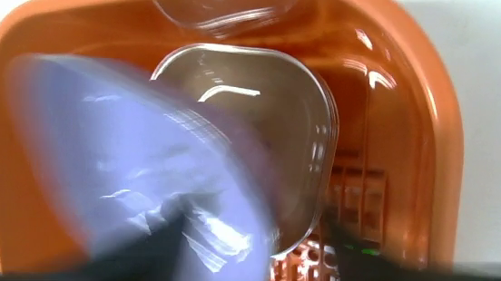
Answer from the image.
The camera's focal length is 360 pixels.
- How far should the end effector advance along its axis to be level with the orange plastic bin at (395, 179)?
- ~0.075 metres
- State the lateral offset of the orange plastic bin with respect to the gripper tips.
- Right by 0.098 metres
